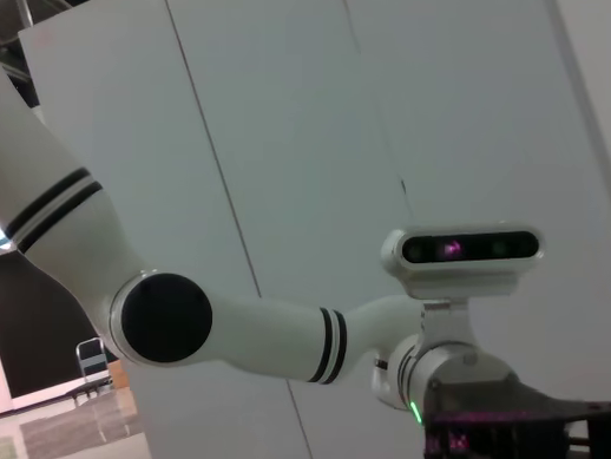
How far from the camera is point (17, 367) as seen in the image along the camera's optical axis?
17.907 ft

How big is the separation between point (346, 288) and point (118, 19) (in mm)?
814

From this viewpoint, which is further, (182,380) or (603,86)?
(182,380)

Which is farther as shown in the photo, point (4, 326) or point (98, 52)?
point (4, 326)

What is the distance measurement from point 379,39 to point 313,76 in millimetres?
159

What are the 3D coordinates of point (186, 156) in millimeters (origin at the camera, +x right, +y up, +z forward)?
(-272, 168, 1627)

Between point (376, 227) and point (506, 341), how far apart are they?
0.352m

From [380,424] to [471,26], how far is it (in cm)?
85.3

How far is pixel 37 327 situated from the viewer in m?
5.421

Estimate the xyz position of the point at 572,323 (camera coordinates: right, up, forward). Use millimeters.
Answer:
(528, -187, 1440)

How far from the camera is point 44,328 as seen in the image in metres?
5.410

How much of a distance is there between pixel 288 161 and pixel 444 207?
352 mm

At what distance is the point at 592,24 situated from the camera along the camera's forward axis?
125.8cm

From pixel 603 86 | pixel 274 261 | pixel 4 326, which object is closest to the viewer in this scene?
pixel 603 86

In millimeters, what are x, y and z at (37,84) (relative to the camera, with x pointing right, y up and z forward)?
(-644, 349, 1709)

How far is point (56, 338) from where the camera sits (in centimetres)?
538.9

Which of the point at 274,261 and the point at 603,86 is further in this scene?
the point at 274,261

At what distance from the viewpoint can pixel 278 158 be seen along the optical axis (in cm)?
157.9

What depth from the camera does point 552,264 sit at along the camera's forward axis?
1.445 meters

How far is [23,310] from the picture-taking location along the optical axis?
17.851 feet

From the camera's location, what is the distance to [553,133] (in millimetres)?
1433

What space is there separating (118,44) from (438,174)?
79.4cm

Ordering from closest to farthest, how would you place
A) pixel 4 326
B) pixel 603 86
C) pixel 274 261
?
pixel 603 86 < pixel 274 261 < pixel 4 326
